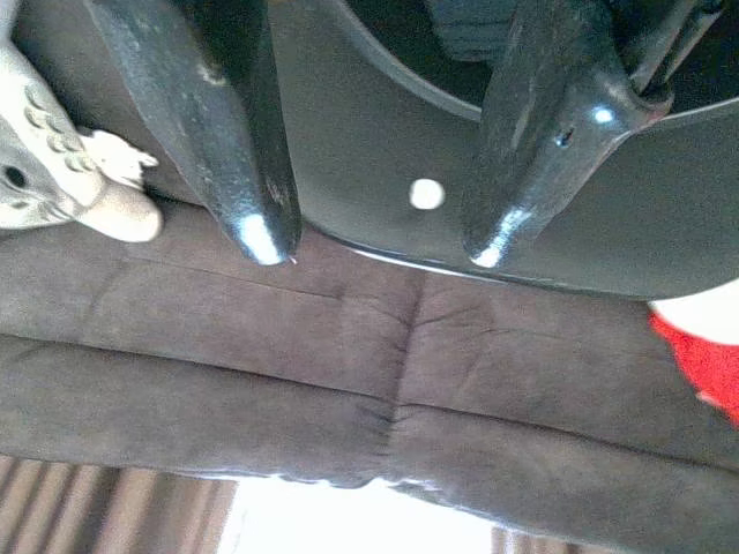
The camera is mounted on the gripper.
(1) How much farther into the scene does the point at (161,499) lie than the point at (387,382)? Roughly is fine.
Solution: 14 centimeters
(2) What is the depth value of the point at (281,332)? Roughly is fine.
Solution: 84 centimeters
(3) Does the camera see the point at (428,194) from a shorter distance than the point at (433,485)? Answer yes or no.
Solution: yes
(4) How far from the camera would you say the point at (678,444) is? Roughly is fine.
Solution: 87 centimeters
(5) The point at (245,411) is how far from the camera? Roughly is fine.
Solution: 84 centimeters
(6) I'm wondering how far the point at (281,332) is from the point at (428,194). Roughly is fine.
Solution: 60 centimeters
